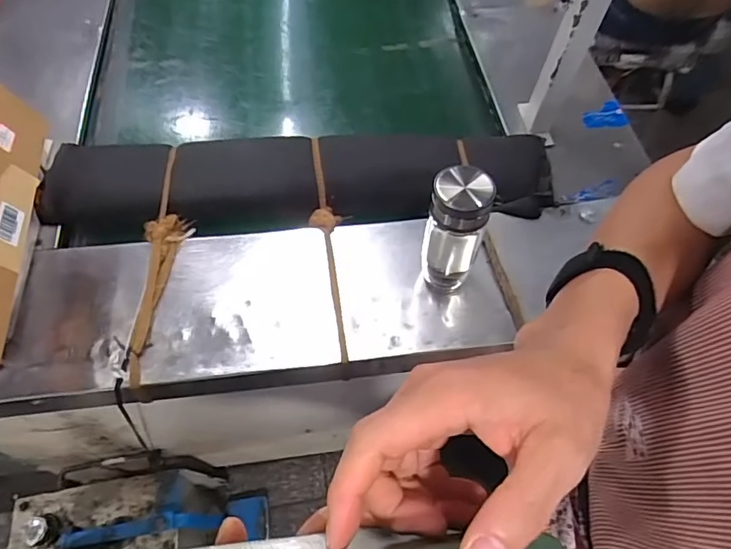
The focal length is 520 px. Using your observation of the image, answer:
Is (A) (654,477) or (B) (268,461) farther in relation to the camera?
(B) (268,461)

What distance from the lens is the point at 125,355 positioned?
2.263 ft

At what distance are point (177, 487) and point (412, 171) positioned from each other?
2.549 ft

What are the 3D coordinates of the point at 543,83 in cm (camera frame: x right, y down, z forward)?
(28.7, -30.7, 83.1)

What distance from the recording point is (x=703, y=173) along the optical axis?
32.3 cm

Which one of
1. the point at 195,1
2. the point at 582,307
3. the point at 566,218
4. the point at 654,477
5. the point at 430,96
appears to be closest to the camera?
the point at 582,307

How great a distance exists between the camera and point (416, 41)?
3.615 feet

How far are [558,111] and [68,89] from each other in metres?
0.98

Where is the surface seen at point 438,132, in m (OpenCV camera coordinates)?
(0.140, -0.274, 0.995)

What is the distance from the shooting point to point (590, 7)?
2.309 feet

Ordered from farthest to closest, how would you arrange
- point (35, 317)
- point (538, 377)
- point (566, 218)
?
point (566, 218), point (35, 317), point (538, 377)

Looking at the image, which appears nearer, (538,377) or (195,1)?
(538,377)

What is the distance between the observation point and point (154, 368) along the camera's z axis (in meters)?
0.68

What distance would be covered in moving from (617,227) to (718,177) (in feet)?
0.20

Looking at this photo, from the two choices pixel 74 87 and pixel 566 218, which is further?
pixel 74 87

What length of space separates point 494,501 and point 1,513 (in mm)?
1481

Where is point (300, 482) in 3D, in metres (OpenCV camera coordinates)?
(-0.164, 0.525, 1.298)

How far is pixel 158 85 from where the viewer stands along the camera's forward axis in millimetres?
1015

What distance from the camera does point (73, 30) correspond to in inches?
40.84

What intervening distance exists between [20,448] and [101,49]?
0.78 metres

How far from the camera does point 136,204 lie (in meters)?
0.82

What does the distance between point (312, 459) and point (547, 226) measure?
846mm

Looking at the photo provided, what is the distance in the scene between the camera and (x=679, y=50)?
1328mm
